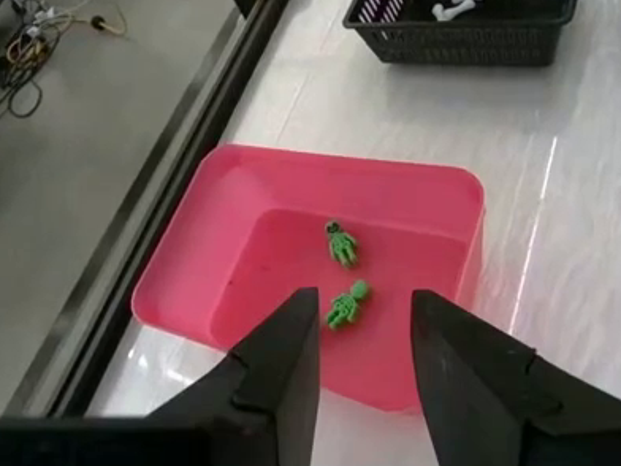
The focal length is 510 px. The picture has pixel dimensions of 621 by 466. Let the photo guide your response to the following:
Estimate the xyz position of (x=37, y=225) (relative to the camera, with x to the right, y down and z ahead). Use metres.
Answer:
(-1.021, -0.028, 1.927)

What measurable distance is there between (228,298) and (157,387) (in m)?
0.076

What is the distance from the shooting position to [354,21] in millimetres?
375

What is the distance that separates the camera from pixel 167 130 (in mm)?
1887

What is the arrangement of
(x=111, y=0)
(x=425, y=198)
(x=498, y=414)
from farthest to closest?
(x=111, y=0) → (x=425, y=198) → (x=498, y=414)

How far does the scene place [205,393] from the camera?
0.063 m

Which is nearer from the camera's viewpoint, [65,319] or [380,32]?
[380,32]

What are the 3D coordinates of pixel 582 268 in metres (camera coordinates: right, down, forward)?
(0.150, 0.020, 0.280)

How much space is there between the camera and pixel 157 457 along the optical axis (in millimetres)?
36

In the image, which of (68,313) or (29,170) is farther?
(29,170)

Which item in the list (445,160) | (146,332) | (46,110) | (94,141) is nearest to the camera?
(445,160)

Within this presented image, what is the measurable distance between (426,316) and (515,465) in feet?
0.107

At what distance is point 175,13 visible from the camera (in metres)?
2.251

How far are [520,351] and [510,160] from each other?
27.8 centimetres

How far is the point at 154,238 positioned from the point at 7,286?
1728 millimetres

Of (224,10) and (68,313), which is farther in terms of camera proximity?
(224,10)

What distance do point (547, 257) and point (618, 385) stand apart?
0.076 meters

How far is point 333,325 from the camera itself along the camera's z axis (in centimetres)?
31.2

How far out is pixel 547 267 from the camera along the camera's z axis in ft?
0.945

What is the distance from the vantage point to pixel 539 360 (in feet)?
0.240

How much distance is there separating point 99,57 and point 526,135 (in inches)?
94.57

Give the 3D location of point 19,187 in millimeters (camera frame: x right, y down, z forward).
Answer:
(-1182, -185, 2093)

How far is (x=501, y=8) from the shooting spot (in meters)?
0.388
